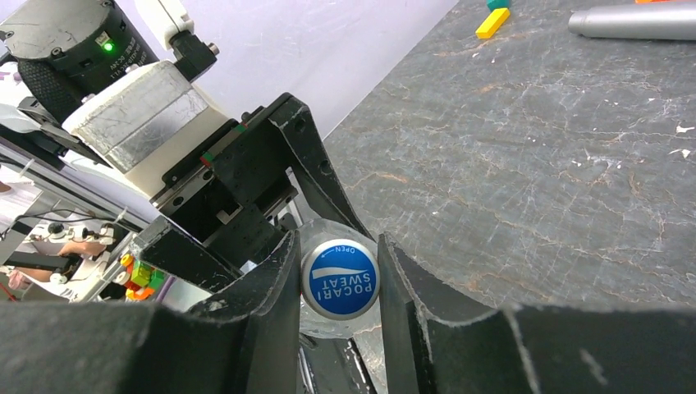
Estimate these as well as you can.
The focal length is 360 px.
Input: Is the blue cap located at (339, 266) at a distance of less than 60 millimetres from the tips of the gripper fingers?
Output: Yes
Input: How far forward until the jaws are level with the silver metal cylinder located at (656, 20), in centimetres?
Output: Approximately 26.0 centimetres
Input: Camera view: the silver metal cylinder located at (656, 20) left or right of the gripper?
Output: Right
